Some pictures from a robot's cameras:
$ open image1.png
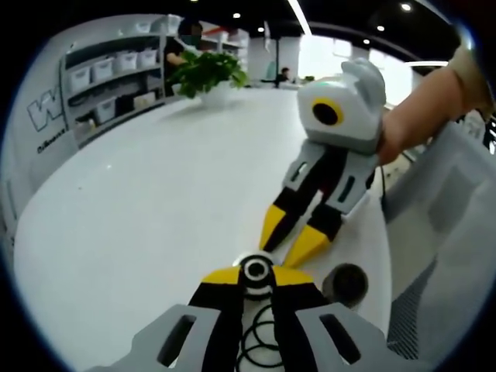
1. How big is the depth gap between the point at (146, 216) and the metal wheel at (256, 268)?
0.069 metres
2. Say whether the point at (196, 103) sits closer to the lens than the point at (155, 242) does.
no
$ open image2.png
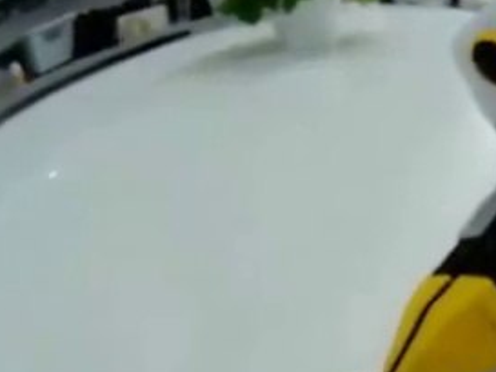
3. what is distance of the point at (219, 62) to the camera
0.753 metres
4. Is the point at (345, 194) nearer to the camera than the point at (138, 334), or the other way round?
the point at (138, 334)
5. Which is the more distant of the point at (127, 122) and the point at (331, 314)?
the point at (127, 122)
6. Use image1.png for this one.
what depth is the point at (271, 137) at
0.379 metres
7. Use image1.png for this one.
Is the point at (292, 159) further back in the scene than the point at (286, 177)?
yes
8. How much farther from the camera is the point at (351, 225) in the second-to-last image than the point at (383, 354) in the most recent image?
0.023 metres
